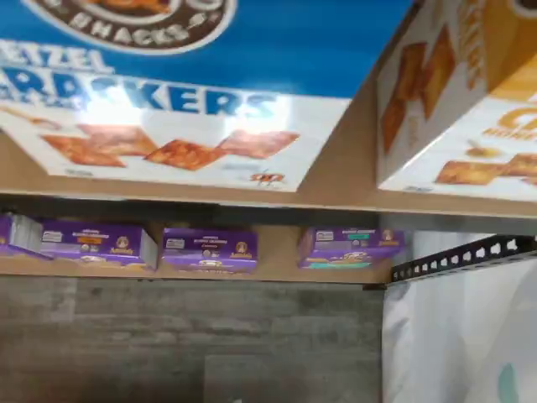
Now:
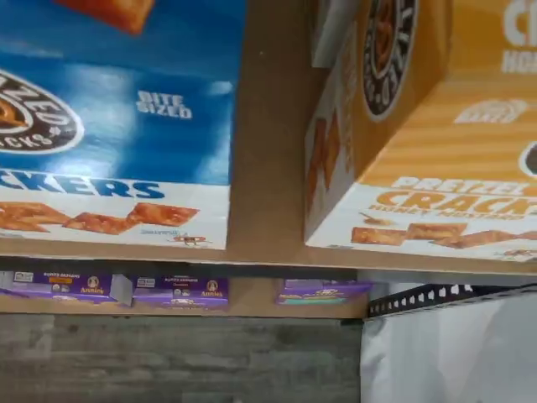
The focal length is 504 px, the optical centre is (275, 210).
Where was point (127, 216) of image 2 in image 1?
[219, 144]
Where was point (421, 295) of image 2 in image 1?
[455, 256]
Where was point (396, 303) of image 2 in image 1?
[425, 266]
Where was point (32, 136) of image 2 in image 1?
[168, 28]
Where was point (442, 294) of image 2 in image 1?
[480, 254]
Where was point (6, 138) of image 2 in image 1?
[137, 32]
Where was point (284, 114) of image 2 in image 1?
hidden
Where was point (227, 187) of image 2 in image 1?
[348, 102]
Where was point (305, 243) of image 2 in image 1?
[379, 185]
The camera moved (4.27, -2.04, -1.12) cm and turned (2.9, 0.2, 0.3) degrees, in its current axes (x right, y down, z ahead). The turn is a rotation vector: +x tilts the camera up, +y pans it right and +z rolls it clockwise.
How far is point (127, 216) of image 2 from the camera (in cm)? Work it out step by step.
In image 1: (219, 144)
Lens distortion: small
With the camera's turn undone = (219, 144) rotated by (-2.9, -0.2, -0.3) degrees = (217, 170)
Disparity in x = 217 − 127 = 90 px
Pixels from centre = 217 − 275 = -58 px
Depth = (focal length × move right − pixels from centre × move ahead) ÷ disparity = (504 × 4.27 − (-58) × (-1.12)) ÷ 90 = (2152.08 − 64.96) ÷ 90 = 2087.12 ÷ 90 = 23.2 cm
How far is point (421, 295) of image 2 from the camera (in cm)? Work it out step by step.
In image 1: (455, 256)
Lens distortion: small
With the camera's turn undone = (455, 256) rotated by (-2.9, -0.2, -0.3) degrees = (454, 281)
Disparity in x = 454 − 421 = 33 px
Pixels from centre = 454 − 275 = 179 px
Depth = (focal length × move right − pixels from centre × move ahead) ÷ disparity = (504 × 4.27 − 179 × (-1.12)) ÷ 33 = (2152.08 − (-200.48)) ÷ 33 = 2352.56 ÷ 33 = 71.3 cm
